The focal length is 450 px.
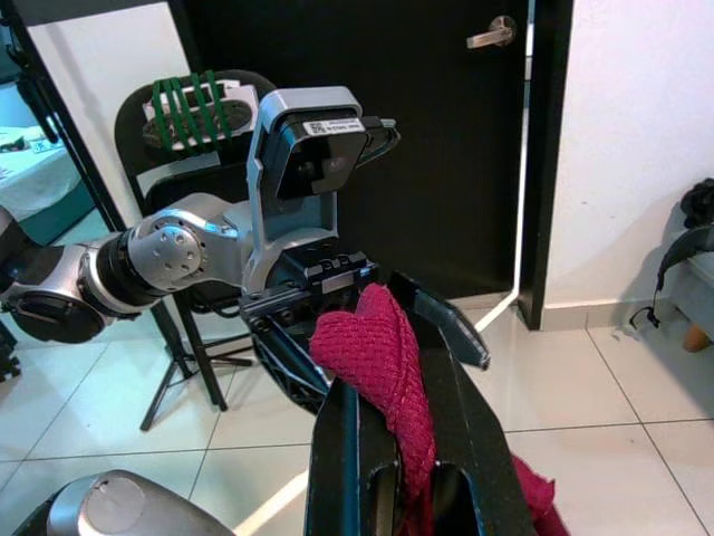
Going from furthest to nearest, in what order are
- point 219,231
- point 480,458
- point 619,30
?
point 619,30 → point 219,231 → point 480,458

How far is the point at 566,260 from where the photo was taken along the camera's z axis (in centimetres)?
121.3

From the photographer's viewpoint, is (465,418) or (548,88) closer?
(465,418)

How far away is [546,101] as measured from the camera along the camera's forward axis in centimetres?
103.0

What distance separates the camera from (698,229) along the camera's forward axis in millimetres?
1005

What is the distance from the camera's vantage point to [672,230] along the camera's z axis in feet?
3.723

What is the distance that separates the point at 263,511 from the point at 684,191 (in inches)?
49.45

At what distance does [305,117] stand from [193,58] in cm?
99.3

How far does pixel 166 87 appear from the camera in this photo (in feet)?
3.060

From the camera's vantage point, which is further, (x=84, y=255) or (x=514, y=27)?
(x=514, y=27)

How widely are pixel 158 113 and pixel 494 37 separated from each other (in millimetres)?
795

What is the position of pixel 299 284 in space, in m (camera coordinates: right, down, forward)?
(-0.026, 0.010, 0.203)

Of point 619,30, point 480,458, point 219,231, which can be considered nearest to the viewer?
point 480,458

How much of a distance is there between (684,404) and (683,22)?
84.4cm

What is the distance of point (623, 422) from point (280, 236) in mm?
1126

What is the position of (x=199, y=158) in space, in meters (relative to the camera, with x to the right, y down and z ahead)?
(-0.368, -0.242, 1.050)

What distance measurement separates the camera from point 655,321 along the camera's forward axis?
1158 millimetres

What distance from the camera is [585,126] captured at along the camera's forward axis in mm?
1031

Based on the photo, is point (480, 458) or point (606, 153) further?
point (606, 153)

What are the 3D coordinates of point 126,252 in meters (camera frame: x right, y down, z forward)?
(-0.162, -0.006, 0.317)

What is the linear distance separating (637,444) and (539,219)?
56.6 cm

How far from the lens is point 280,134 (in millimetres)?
181

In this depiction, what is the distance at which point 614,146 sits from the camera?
1049 millimetres
